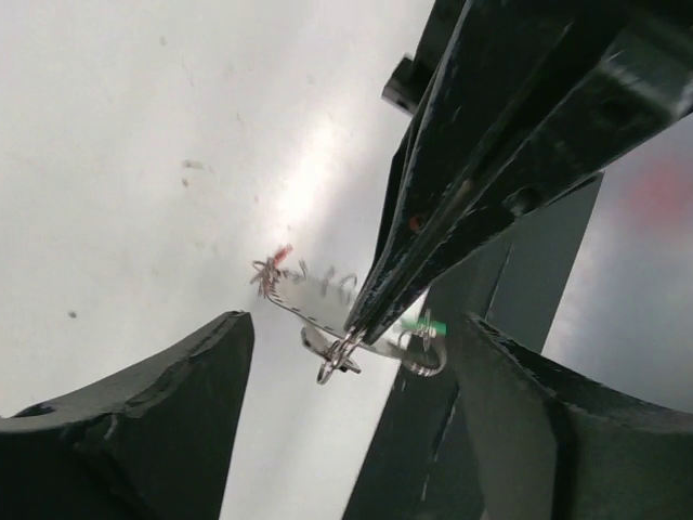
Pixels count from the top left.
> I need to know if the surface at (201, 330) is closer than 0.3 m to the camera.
yes
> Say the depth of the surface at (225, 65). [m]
Maybe 0.412 m.
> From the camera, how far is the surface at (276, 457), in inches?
About 16.0 in from the camera.
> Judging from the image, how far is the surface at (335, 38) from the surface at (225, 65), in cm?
About 10.1 cm apart.
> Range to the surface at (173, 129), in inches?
15.9 in, roughly.
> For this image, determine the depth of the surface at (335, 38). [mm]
Maybe 427 mm.
